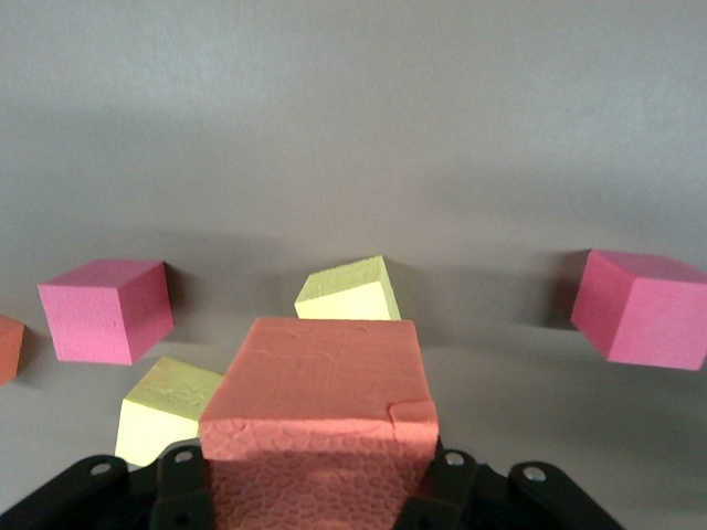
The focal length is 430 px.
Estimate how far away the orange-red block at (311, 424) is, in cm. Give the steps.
Physical size ≈ 5.8 cm
Endpoints: (200, 424), (436, 424)
Size in the image = 436 - 200 = 236 px
Depth = focal length × physical size / size in the image = 430 × 5.8 / 236 = 10.6 cm
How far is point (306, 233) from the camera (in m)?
0.326
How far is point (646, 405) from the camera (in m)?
0.351
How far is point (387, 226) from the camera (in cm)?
32.0
